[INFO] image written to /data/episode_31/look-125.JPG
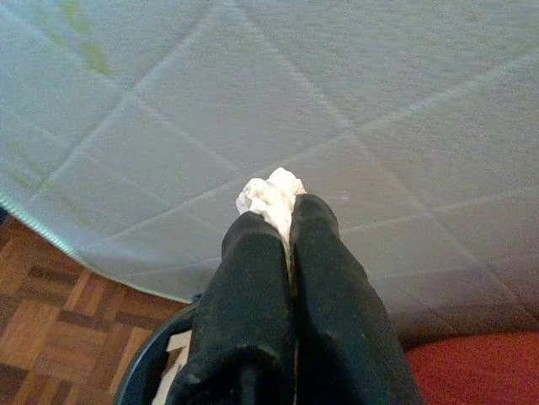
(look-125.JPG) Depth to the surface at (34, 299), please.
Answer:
I'd estimate 793 mm.
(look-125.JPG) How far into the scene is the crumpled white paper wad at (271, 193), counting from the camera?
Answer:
About 94 mm from the camera.
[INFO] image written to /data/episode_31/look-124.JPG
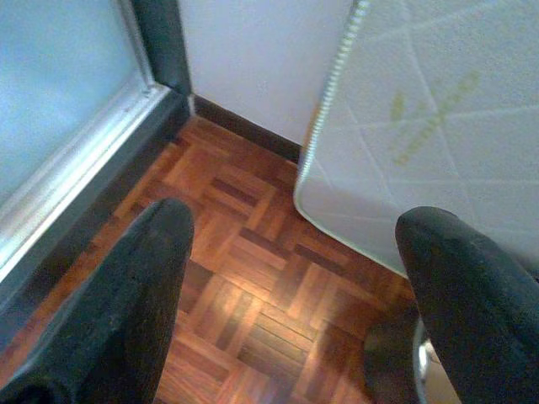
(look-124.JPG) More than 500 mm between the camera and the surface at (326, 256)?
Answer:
yes
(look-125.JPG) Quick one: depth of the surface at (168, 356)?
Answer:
About 477 mm.
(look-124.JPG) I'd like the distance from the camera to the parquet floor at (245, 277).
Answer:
It's 738 mm away.
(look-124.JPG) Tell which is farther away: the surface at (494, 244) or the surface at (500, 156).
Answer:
The surface at (500, 156) is deeper.
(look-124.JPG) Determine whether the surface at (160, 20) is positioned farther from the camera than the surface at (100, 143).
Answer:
no
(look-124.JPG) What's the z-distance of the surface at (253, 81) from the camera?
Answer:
Maybe 681 mm.
